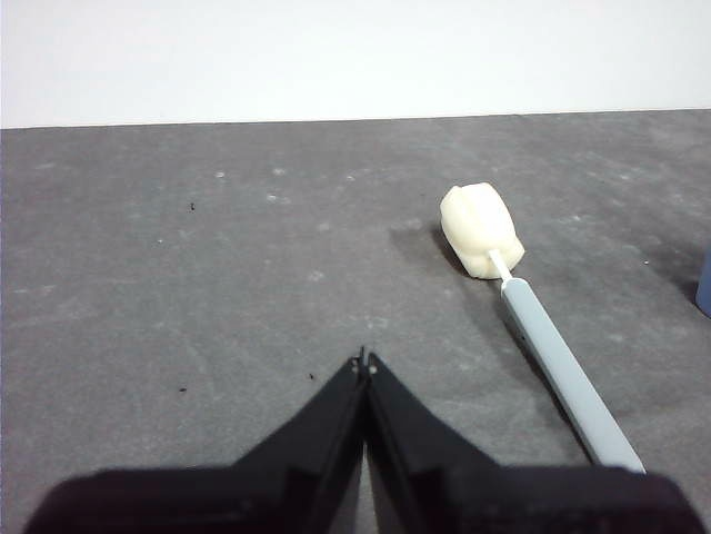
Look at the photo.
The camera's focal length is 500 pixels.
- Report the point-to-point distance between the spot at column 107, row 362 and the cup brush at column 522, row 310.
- About 25.9 centimeters.
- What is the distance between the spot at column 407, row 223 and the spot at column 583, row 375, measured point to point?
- About 23.4 centimeters.
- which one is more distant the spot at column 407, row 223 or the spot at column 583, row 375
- The spot at column 407, row 223.
